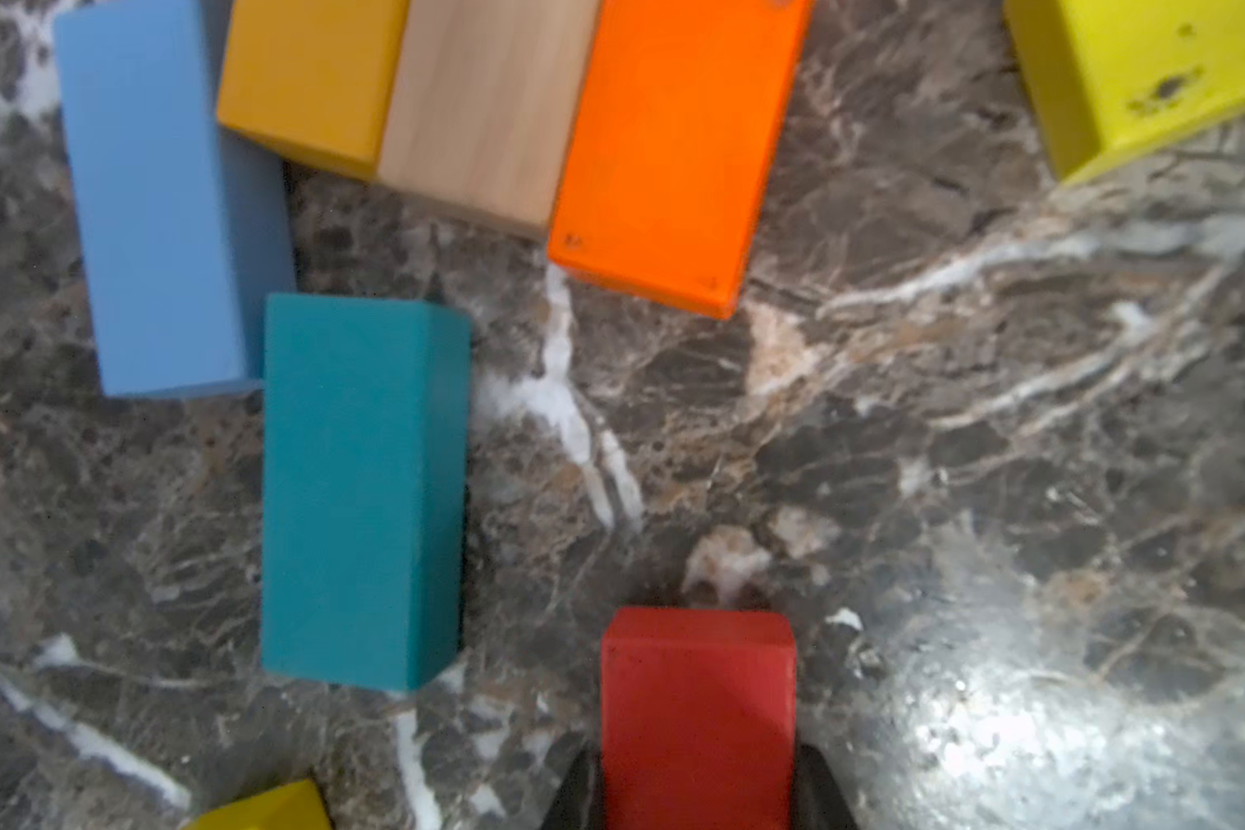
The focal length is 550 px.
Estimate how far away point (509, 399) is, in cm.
10.1
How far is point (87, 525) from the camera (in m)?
0.12
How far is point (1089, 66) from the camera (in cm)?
7.2
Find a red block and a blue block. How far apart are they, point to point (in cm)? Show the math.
Red block: at (694, 670), depth ≈ 8.2 cm
Blue block: at (180, 194), depth ≈ 9.1 cm
Gap across the image ≈ 11.0 cm
Depth gap = 9.1 − 8.2 = 0.9 cm
Distance = √(gap across the image² + depth gap²) = √(11.0² + 0.9²) = 11.0 cm
